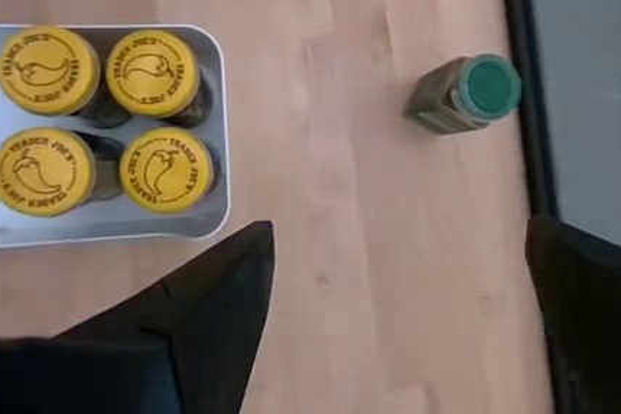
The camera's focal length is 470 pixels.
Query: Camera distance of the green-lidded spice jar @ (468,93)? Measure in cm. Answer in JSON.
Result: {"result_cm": 30.9}
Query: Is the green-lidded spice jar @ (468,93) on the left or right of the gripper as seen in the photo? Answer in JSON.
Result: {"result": "right"}
